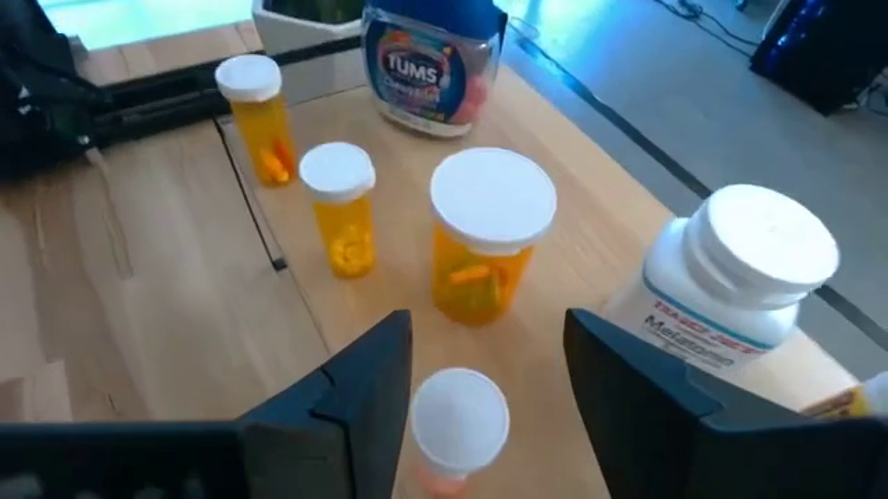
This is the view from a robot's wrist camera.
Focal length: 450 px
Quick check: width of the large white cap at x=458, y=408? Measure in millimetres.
25 mm
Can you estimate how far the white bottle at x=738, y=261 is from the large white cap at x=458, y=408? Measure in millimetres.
91 mm
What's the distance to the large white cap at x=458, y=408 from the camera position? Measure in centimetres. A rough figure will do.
12 cm
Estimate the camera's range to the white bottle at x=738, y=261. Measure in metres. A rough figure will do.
0.13 m
